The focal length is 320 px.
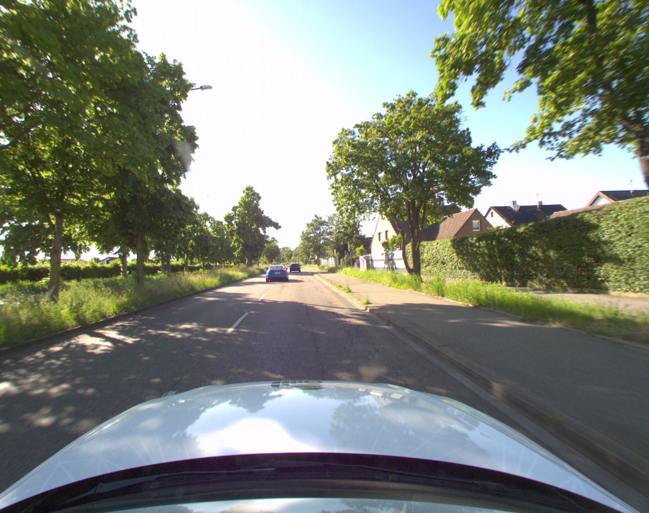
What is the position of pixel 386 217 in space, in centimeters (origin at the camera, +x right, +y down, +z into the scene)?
(299, -194, 1624)

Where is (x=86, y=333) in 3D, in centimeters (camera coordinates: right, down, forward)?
(-576, 183, 705)

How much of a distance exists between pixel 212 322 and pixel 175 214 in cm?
688

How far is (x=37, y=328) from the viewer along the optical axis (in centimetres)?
633

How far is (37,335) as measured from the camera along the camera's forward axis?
6065 mm

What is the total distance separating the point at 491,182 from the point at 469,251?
4.46 meters

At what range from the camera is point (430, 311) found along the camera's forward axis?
8.45 m

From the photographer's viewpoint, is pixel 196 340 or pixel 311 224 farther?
pixel 311 224

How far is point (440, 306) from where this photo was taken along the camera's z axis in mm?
9094

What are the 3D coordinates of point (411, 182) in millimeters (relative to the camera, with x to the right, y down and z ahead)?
(3528, -3022, 13600)

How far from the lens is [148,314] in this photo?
9.81m

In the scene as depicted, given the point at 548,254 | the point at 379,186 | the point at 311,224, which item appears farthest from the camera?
the point at 311,224

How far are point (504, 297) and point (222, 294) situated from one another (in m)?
12.5

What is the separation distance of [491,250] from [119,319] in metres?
14.5

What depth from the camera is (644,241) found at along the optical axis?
28.0 ft

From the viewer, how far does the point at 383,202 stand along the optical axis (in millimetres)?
16051

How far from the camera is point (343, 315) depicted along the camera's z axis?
9.20 meters

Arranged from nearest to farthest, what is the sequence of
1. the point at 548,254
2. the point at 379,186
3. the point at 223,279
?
the point at 548,254, the point at 379,186, the point at 223,279

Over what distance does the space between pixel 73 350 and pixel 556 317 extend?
9329 mm

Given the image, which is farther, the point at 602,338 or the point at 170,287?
the point at 170,287

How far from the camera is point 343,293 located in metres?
15.2

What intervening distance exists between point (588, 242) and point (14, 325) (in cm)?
1435

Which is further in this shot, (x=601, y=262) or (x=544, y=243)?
(x=544, y=243)
